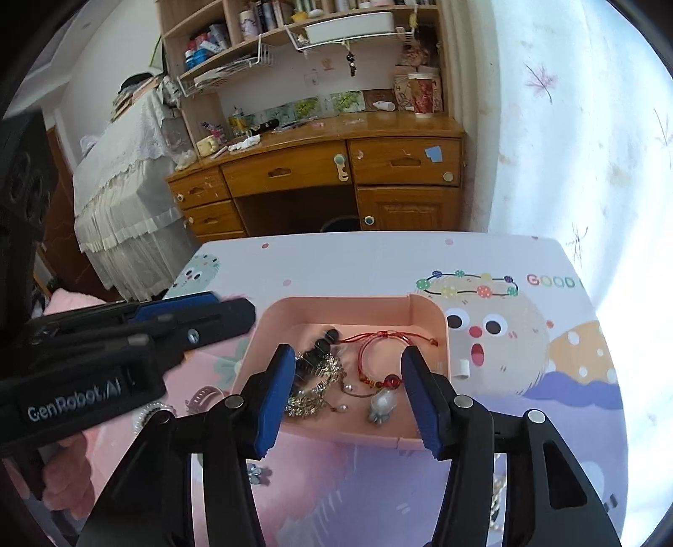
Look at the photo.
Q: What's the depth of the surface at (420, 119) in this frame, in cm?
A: 73 centimeters.
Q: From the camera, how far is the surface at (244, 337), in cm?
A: 29 centimeters.
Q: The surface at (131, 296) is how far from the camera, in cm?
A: 138 centimeters.
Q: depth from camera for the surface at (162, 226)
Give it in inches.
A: 39 inches.
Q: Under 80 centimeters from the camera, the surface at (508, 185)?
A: Yes.
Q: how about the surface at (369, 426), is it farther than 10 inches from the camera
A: No.
